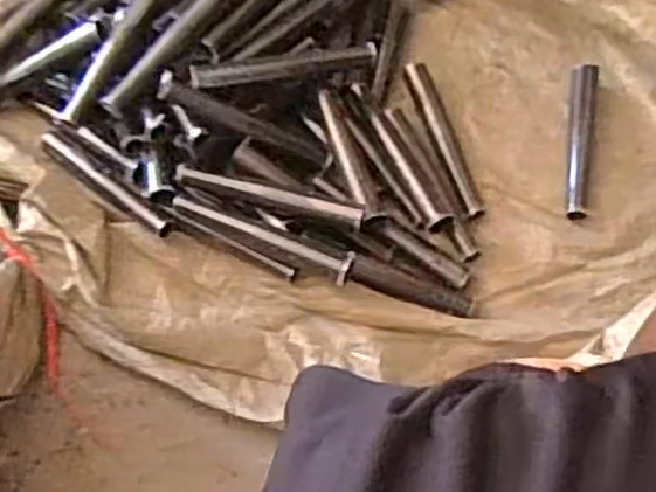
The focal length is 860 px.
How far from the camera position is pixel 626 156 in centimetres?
74.8

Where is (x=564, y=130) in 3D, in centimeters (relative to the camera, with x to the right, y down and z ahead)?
(20.3, -9.8, 75.7)

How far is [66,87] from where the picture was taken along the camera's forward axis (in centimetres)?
75.2

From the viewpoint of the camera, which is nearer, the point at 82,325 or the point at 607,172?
the point at 82,325

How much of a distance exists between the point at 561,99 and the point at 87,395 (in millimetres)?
473

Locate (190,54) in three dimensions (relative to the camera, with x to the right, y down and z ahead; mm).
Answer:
(-111, -153, 704)

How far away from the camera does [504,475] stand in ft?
0.650

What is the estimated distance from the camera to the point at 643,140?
76.0 cm

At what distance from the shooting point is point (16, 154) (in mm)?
669

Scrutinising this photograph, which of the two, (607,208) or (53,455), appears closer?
(53,455)

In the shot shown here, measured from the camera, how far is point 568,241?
2.344 feet

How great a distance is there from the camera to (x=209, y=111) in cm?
69.5

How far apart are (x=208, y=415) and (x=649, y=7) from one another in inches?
19.12

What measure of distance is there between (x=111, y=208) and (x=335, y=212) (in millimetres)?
188

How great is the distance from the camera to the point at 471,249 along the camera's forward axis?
0.708 meters

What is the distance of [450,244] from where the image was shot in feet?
2.327

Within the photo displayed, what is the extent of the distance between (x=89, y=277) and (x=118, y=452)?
5.37 inches

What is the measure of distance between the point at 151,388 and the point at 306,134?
0.805 feet

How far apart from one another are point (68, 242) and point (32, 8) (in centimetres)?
24.0

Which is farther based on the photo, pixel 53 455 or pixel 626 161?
pixel 626 161

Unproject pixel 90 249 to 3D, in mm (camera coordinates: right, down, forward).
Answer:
(-184, 3, 667)
